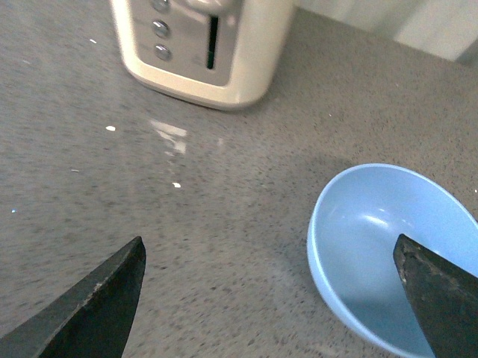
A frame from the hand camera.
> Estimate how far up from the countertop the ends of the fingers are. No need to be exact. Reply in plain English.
The tool tip's height over the countertop is 0.13m.
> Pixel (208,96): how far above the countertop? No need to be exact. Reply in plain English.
Relative to the countertop, the height of pixel (208,96) is 0.03m.
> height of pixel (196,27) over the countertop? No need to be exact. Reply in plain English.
Pixel (196,27) is 0.09m above the countertop.
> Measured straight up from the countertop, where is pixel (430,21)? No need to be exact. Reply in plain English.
Measured up from the countertop, pixel (430,21) is at 0.04m.
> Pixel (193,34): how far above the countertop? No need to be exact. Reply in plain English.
Relative to the countertop, the height of pixel (193,34) is 0.09m.
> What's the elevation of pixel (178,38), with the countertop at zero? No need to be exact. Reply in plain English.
Pixel (178,38) is 0.08m above the countertop.
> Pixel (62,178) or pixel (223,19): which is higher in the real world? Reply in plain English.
Of pixel (62,178) and pixel (223,19), pixel (223,19) is higher.
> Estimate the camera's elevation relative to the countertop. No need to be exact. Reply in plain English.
The lens's height over the countertop is 0.22m.
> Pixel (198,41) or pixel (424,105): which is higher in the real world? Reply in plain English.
Of pixel (198,41) and pixel (424,105), pixel (198,41) is higher.
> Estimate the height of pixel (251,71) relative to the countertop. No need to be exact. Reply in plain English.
Measured up from the countertop, pixel (251,71) is at 0.06m.
